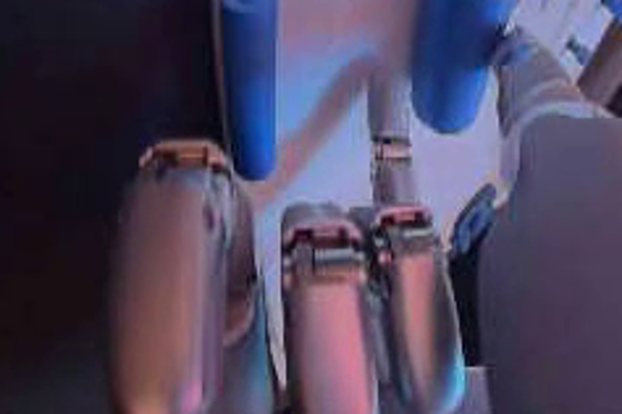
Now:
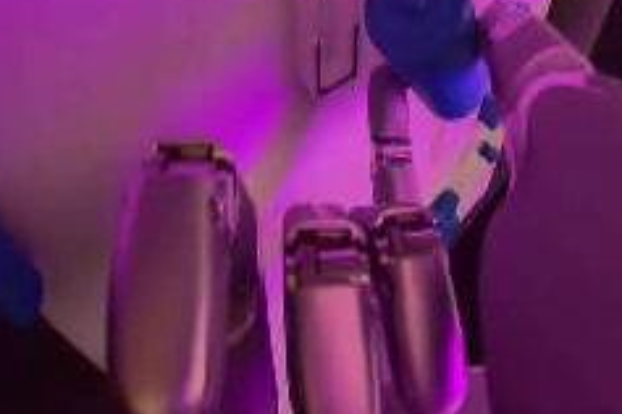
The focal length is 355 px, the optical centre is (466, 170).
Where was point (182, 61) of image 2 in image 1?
[394, 38]
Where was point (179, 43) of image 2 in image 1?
[398, 25]
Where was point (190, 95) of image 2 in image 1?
[389, 63]
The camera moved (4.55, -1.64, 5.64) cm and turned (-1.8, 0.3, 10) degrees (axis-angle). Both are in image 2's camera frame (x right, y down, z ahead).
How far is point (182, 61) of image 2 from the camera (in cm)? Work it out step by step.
Match in image 1: (394, 38)
Lens distortion: too large to triangulate
Estimated depth ≈ 8.2 cm
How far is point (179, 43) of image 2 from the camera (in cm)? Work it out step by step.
Match in image 1: (398, 25)
Lens distortion: too large to triangulate
Estimated depth ≈ 7.9 cm
